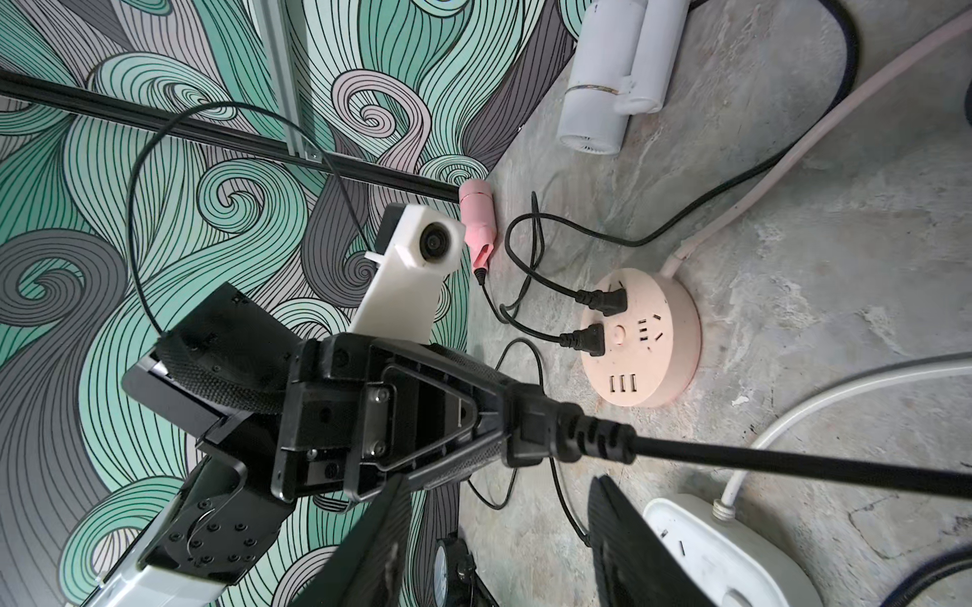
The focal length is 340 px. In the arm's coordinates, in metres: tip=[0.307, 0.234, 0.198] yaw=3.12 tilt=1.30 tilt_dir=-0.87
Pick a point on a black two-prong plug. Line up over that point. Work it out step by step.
Black two-prong plug: pixel (530, 425)
Going straight down, the gripper lands at: (869, 470)
Error right in the image ≈ -0.009 m
Error up in the image ≈ 0.017 m
Image right, in the arm's axes = (cos(yaw), sin(yaw)) = (cos(3.12), sin(3.12)) = (-1.000, 0.022)
Image up, in the arm's axes = (-sin(yaw), cos(yaw)) = (-0.022, -1.000)
Move = error right * image right + error up * image up = -0.009 * (-1.000, 0.022) + 0.017 * (-0.022, -1.000) = (0.009, -0.017) m
Goal = tip + move = (0.307, 0.234) + (0.009, -0.017) = (0.316, 0.217) m
Length of the move = sqrt(0.009^2 + (-0.017)^2) = 0.019 m
Lined up before moving (within 0.02 m)? 0.019 < 0.02, so yes
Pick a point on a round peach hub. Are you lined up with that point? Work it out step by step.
Round peach hub: pixel (642, 337)
Going straight down, the gripper lands at: (869, 470)
Error right in the image ≈ -0.096 m
Error up in the image ≈ 0.081 m
Image right, in the arm's axes = (cos(yaw), sin(yaw)) = (cos(3.12), sin(3.12)) = (-1.000, 0.022)
Image up, in the arm's axes = (-sin(yaw), cos(yaw)) = (-0.022, -1.000)
Move = error right * image right + error up * image up = -0.096 * (-1.000, 0.022) + 0.081 * (-0.022, -1.000) = (0.094, -0.083) m
Goal = tip + move = (0.307, 0.234) + (0.094, -0.083) = (0.401, 0.151) m
Length of the move = sqrt(0.094^2 + (-0.083)^2) = 0.125 m
Lined up (within 0.02 m)? 0.125 >= 0.02, so no
